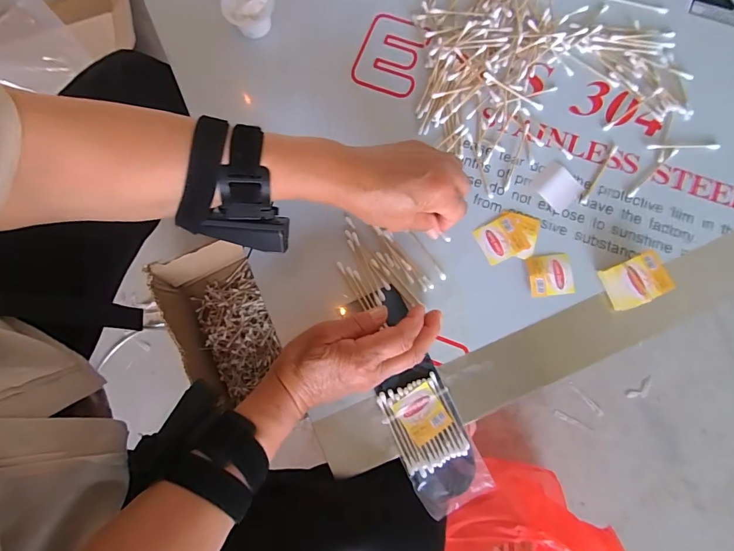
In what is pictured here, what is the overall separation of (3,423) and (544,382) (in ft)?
1.347

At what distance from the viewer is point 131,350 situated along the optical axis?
2.673 ft

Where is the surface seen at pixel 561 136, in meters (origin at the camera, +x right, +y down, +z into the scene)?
(0.203, -0.144, 0.411)

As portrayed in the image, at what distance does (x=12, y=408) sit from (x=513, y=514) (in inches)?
22.56

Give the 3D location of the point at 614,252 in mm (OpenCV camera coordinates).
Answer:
(243, -23, 388)

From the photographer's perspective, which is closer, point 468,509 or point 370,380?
point 370,380

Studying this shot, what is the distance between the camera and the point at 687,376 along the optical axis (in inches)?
31.04

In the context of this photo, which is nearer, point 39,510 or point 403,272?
point 39,510

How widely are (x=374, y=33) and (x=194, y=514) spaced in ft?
1.564

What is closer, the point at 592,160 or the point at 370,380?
the point at 370,380

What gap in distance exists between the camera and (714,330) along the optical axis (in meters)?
0.806

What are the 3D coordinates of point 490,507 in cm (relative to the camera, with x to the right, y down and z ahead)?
(17.8, 33.5, 56.8)

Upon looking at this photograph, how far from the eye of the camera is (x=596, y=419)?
784 millimetres

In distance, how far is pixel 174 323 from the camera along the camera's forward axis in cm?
73.0

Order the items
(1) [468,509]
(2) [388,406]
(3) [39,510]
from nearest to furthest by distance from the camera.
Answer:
(3) [39,510] → (2) [388,406] → (1) [468,509]

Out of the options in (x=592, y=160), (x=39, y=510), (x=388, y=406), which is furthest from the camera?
(x=592, y=160)

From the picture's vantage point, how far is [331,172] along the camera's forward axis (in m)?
0.294

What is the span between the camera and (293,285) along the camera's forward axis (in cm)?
38.7

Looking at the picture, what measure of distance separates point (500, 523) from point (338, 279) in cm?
42.2

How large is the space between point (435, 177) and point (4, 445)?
0.337 meters

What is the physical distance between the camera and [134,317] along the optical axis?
0.435 metres

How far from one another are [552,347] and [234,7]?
46.9cm

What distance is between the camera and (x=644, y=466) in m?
0.778
